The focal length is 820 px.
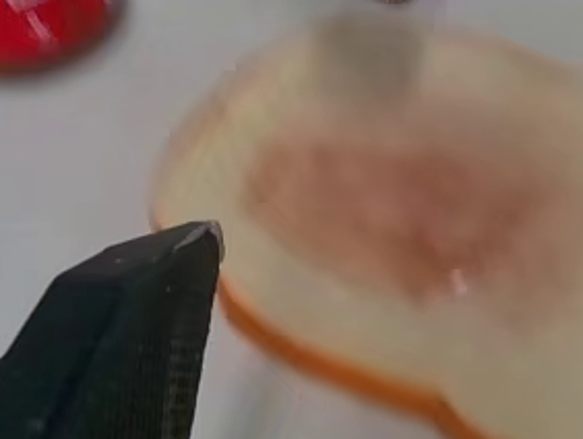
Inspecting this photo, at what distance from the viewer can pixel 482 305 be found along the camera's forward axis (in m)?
0.186

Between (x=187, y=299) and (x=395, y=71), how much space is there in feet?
0.512

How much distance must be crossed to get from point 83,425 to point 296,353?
12.1 centimetres

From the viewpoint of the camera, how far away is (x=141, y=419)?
8.0 cm

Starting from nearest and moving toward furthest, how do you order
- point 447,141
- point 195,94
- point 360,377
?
point 360,377 → point 447,141 → point 195,94

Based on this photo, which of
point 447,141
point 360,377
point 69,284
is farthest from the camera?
point 447,141

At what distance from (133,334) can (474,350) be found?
11.7 cm

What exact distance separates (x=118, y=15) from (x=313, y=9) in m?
0.066

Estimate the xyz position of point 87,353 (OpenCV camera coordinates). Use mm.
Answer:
(-16, 11, 72)

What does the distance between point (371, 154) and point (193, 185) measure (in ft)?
0.152

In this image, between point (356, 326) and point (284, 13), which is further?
point (284, 13)

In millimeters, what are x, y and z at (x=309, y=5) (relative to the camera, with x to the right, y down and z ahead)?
(6, -72, 273)

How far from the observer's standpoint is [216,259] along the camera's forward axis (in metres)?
0.106

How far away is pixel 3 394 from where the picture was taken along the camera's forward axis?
0.069 meters

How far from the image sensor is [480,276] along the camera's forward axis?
0.624ft

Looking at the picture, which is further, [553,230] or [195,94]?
[195,94]

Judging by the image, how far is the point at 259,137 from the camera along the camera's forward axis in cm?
22.3

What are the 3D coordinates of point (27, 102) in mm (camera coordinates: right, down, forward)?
(-80, -37, 267)

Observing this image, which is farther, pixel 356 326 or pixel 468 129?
pixel 468 129

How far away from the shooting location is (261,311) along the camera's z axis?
19.0 centimetres

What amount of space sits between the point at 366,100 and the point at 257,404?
0.088m

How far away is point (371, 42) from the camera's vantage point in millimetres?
246

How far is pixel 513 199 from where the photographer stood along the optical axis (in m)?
0.200
